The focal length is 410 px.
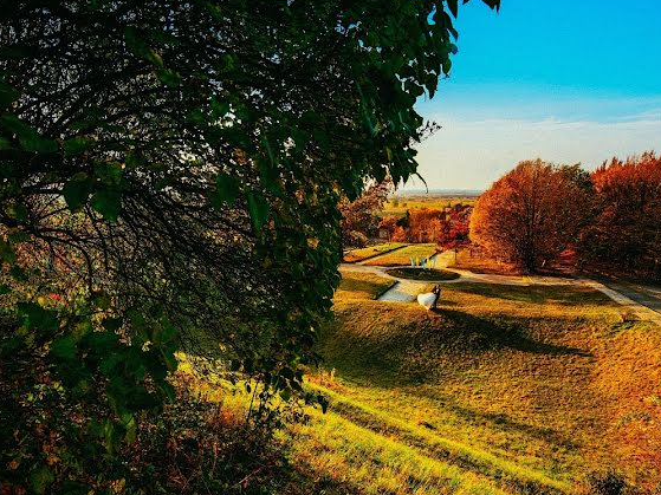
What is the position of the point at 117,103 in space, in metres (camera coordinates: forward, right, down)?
(3.42, -1.92, -1.29)

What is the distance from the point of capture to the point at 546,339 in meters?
22.3

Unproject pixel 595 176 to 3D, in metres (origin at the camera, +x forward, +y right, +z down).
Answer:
(46.82, 28.58, -7.94)

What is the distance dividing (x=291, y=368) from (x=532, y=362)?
1999 cm

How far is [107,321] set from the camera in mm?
1474

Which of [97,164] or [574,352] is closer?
[97,164]

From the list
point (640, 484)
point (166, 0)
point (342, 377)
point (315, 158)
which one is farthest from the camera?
point (342, 377)

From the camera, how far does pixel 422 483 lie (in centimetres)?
723

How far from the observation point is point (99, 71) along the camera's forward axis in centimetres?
275

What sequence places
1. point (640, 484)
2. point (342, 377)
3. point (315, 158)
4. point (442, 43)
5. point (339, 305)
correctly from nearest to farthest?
1. point (442, 43)
2. point (315, 158)
3. point (640, 484)
4. point (342, 377)
5. point (339, 305)

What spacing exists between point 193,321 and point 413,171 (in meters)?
2.47

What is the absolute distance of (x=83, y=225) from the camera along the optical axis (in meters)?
4.29

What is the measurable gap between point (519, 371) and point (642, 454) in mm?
5674

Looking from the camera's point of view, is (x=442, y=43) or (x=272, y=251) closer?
(x=442, y=43)

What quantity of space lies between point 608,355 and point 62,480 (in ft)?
78.0

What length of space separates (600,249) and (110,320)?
4515 cm

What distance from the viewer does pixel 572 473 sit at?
1294 cm

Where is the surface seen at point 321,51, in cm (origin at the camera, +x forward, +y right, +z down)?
(265, -8, -131)

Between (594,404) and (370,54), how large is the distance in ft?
64.9

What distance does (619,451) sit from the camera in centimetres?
1444

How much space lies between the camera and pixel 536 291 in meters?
31.8

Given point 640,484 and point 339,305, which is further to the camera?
point 339,305

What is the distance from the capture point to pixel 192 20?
2.85 m
